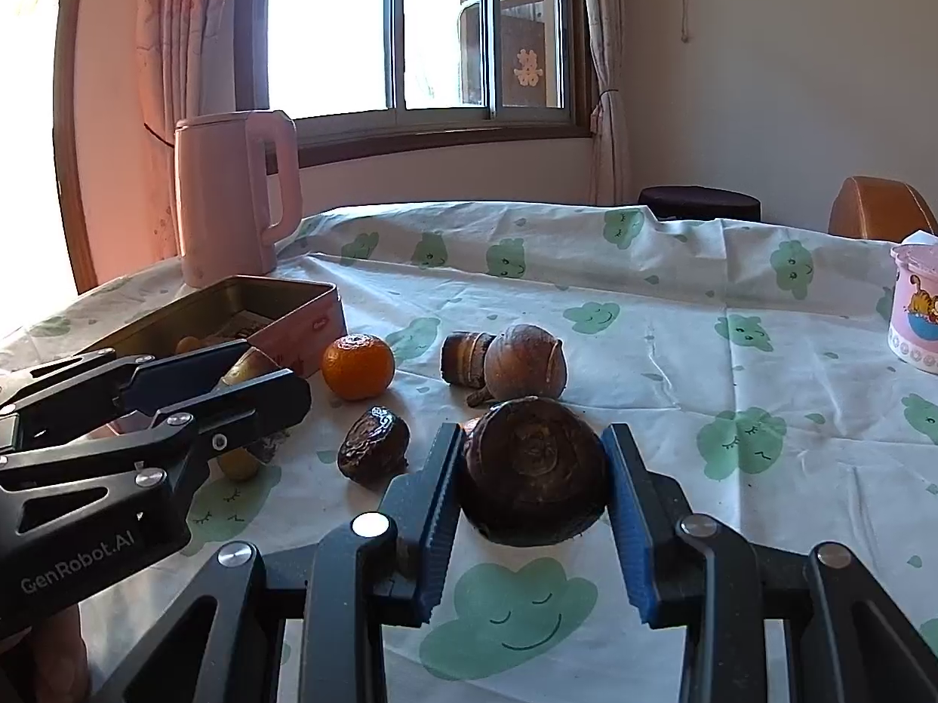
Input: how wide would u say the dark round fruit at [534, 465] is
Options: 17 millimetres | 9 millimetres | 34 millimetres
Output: 34 millimetres
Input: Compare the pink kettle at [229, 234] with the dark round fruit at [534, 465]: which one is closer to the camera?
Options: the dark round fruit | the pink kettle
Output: the dark round fruit
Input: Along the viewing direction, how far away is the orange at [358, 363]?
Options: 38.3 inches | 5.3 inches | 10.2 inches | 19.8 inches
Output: 10.2 inches
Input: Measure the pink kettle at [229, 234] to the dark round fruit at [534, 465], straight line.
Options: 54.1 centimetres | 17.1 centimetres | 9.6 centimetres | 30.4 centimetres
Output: 54.1 centimetres
